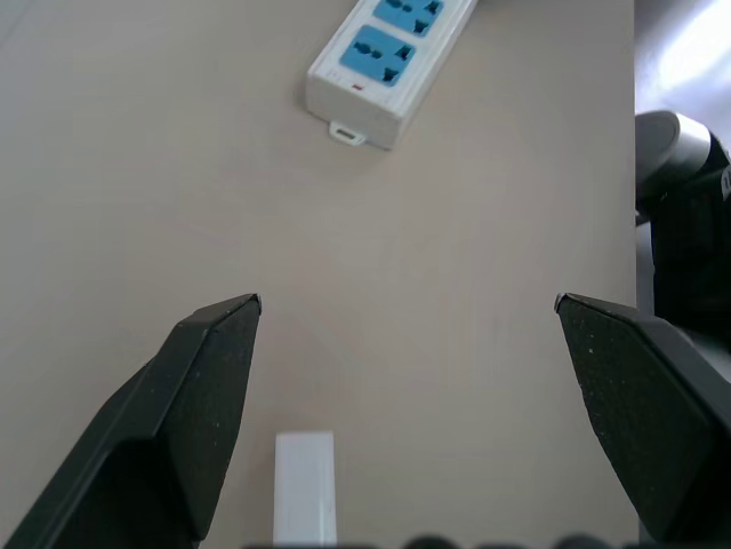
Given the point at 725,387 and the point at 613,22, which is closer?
the point at 725,387

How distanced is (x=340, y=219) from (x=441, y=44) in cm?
11.2

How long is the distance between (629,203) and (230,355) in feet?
0.849

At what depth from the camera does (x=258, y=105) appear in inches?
10.38

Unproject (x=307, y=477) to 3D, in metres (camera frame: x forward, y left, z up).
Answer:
(0.185, 0.024, -0.084)

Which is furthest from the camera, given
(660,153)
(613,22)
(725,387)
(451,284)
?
(660,153)

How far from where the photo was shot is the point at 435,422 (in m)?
0.206

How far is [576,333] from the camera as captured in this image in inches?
3.77

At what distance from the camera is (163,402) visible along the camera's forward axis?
0.061m

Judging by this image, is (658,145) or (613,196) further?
(658,145)

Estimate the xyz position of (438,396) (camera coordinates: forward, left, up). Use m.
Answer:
(0.211, -0.034, -0.056)

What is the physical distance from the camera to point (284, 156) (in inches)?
9.99

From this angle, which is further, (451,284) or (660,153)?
(660,153)

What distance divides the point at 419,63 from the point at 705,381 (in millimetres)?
222

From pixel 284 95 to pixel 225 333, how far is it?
22.2cm

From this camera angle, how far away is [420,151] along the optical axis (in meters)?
0.262

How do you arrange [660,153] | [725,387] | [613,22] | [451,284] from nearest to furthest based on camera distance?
[725,387] < [451,284] < [613,22] < [660,153]

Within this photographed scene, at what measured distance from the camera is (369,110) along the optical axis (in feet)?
0.786

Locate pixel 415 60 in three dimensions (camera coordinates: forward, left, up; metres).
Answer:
(0.242, -0.027, 0.117)

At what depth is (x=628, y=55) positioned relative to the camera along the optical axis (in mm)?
306

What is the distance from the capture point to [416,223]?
0.807 ft

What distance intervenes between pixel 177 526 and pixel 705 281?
0.464 m

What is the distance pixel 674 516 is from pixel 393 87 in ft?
0.720
